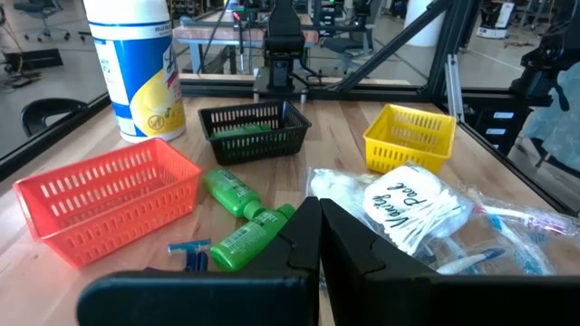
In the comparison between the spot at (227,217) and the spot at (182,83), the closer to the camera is the spot at (227,217).
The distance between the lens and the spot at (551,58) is 26 inches.
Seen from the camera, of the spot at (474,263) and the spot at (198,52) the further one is the spot at (198,52).
